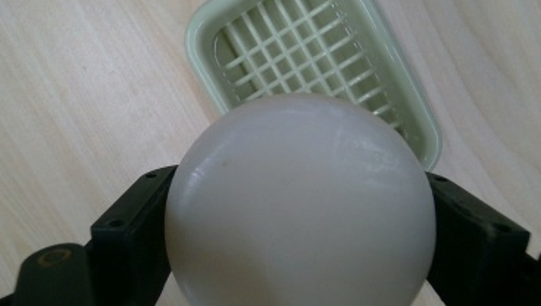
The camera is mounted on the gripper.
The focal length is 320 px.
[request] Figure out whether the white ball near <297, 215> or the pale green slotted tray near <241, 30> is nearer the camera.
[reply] The white ball, it seems.
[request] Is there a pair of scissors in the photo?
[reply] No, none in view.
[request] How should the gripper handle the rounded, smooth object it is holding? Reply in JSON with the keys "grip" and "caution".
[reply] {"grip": "hold it evenly from both sides", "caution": "its smooth, curved surface could slip, so move slowly and set it down where it can't roll"}
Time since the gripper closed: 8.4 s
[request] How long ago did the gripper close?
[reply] The gripper closed 8.4 seconds ago.
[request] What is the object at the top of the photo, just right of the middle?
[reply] A pale green slotted tray
